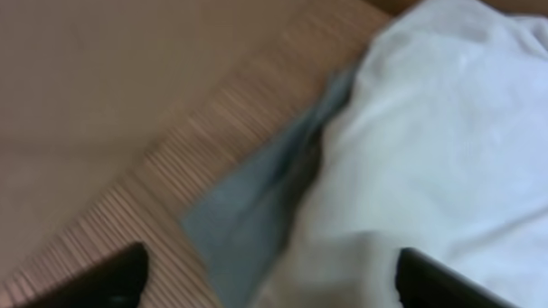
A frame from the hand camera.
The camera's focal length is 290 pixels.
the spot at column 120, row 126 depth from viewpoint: 22.2 cm
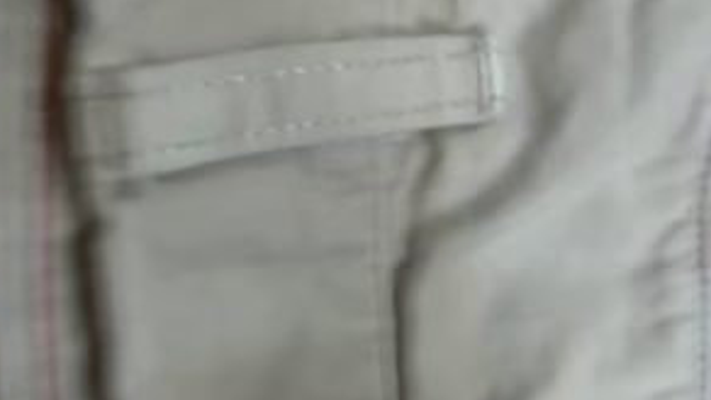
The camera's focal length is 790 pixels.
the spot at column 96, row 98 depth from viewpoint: 9.3 cm
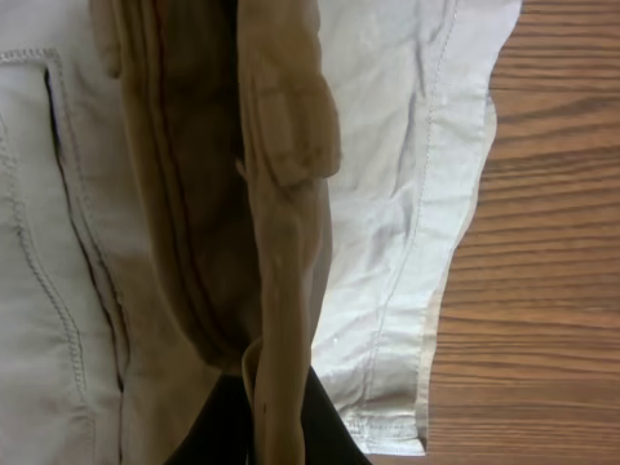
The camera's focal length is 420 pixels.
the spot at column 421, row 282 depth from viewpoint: 23.8 cm
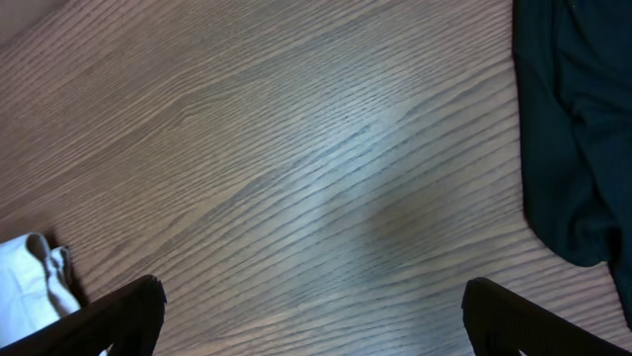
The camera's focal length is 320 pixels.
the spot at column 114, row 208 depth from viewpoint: 32.2 cm
